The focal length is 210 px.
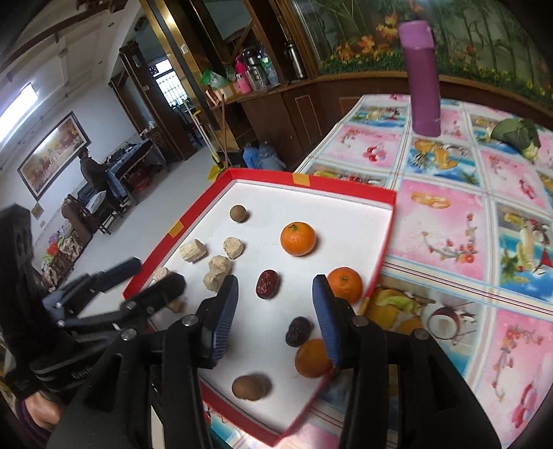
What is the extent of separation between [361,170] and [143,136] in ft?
15.176

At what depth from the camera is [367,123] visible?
1.269 ft

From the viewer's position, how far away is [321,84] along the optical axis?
113.3 centimetres

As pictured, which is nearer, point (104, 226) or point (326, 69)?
point (326, 69)

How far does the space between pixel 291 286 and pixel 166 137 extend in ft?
12.479

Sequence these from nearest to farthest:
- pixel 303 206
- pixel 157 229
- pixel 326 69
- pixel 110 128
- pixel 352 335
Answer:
pixel 352 335 → pixel 303 206 → pixel 326 69 → pixel 157 229 → pixel 110 128

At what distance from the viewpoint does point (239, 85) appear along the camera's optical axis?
4.759 ft

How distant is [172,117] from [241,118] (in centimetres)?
192.6

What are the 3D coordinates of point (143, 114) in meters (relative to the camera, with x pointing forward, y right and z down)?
(3.369, -2.708, -2.358)

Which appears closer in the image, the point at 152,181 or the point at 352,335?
the point at 352,335

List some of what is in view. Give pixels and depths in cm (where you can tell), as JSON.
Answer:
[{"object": "floral tablecloth", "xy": [449, 225], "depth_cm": 17.9}, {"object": "person", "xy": [92, 169]}, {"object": "red-rimmed white tray", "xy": [346, 187], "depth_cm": 23.9}, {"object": "purple bottle", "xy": [422, 79], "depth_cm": 22.7}, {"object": "date", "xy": [268, 284], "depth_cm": 19.2}]

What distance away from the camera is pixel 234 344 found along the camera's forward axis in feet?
0.573

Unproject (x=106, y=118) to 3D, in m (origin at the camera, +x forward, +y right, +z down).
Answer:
(3.009, -3.546, -2.311)

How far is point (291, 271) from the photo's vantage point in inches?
8.26

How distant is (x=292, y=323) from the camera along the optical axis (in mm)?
162

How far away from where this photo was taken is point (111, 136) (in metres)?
3.221

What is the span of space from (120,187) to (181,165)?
3.627 ft

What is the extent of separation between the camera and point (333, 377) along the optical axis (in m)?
0.134
